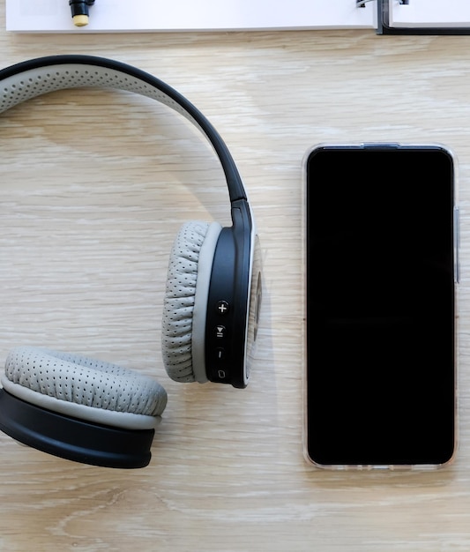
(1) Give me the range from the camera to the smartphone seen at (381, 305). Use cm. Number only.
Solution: 52.6
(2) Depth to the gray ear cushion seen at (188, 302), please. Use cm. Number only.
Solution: 46.2
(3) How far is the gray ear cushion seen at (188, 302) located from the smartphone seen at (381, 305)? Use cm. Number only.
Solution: 11.6
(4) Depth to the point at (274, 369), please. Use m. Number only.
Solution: 0.529
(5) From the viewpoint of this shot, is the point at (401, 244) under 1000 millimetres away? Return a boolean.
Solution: true
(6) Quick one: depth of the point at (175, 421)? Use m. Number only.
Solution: 0.529
